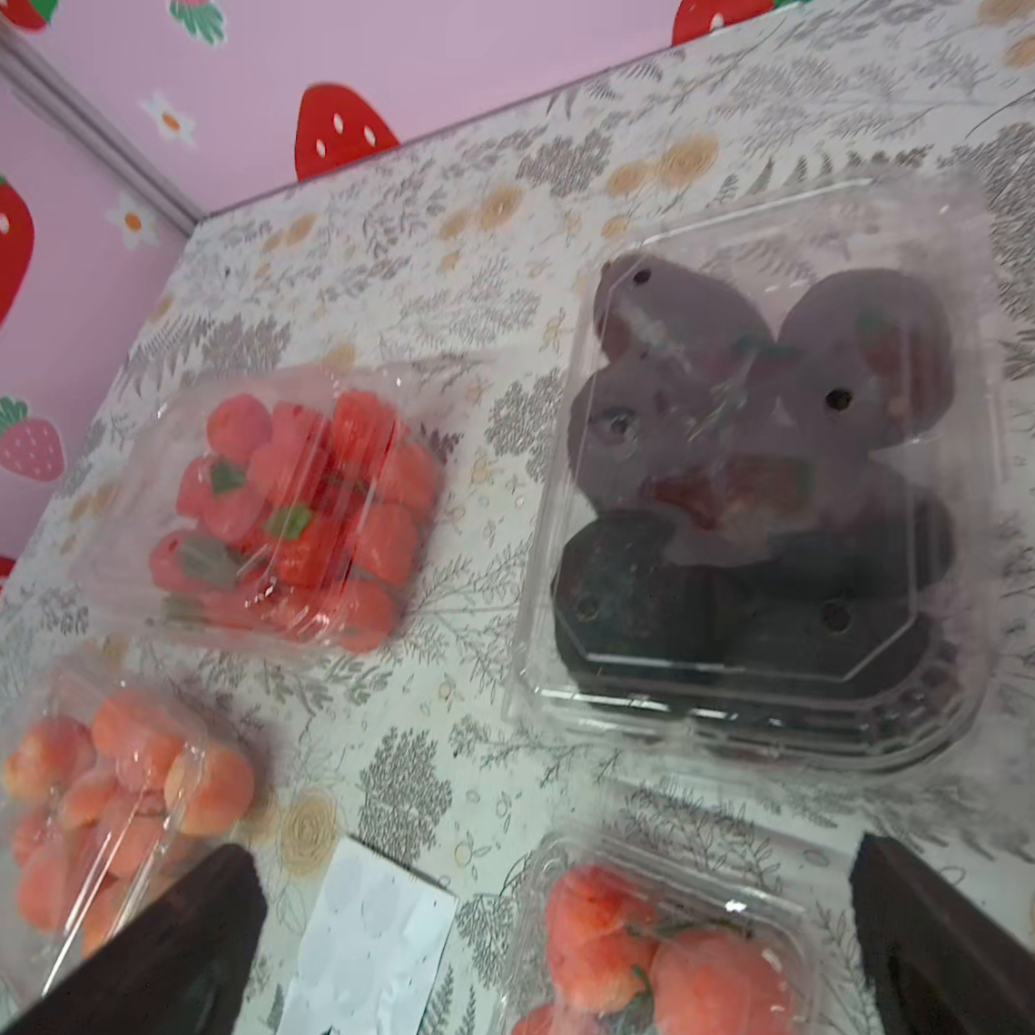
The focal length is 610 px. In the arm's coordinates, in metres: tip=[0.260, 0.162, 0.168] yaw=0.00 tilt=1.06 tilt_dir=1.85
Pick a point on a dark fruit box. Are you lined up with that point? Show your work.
Dark fruit box: at (757, 491)
Spot straight below the gripper: (751, 902)
Error right in the picture ≈ 0.034 m
Error up in the picture ≈ 0.106 m
Picture right, in the arm's axes = (cos(yaw), sin(yaw)) = (cos(0.00), sin(0.00)) = (1.000, 0.000)
Picture up, in the arm's axes = (-sin(yaw), cos(yaw)) = (0.000, 1.000)
Move = error right × picture right + error up × picture up = 0.034 × (1.000, 0.000) + 0.106 × (0.000, 1.000) = (0.034, 0.106) m
Target = tip + move = (0.260, 0.162) + (0.034, 0.106) = (0.294, 0.268) m
Distance to move = √(0.034² + 0.106²) = 0.111 m
Lined up (within 0.02 m)? 0.111 ≥ 0.02, so no
